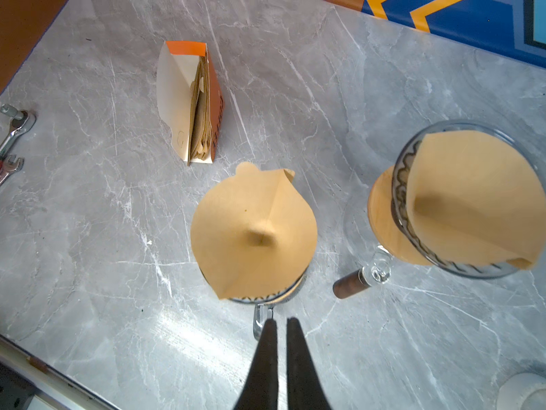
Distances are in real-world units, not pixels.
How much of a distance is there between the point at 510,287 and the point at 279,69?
47.5 centimetres

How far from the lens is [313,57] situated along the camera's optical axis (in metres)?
0.406

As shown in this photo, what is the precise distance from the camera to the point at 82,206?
0.395 metres

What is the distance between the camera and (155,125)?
1.347ft

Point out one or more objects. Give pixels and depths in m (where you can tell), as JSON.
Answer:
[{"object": "filter box", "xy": [196, 106], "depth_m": 0.338}, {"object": "brown handle", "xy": [348, 285], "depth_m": 0.263}, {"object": "carafe handle", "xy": [260, 319]}]

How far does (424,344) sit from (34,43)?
85.6cm

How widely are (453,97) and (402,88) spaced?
84 mm

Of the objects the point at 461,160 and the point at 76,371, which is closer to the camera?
the point at 461,160

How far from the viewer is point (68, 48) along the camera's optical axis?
0.464 m

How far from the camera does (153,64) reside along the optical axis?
43.6cm

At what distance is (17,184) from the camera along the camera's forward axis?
1.365 feet

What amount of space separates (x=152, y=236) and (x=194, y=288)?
0.103m

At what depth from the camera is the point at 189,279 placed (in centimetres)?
35.4

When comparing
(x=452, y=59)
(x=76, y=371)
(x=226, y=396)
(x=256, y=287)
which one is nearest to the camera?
(x=256, y=287)

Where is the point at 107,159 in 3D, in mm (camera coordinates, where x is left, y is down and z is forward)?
(281, -74, 407)

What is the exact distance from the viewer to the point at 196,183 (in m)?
0.382

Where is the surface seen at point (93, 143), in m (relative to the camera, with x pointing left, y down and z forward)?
(0.311, -0.101, 0.416)

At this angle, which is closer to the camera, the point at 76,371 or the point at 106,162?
the point at 76,371
